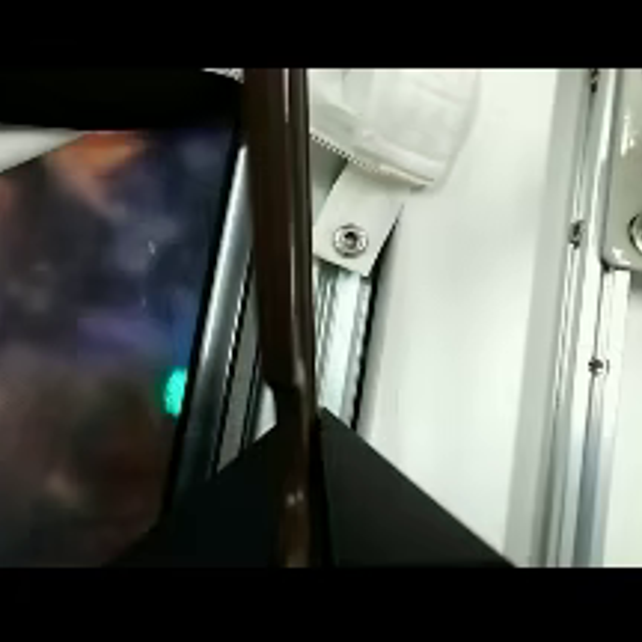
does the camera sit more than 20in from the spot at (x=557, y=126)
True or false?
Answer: false
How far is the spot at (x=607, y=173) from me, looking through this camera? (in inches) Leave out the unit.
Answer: 11.7
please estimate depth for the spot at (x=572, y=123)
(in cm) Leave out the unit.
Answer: 30.4
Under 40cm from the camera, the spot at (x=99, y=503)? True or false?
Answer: true
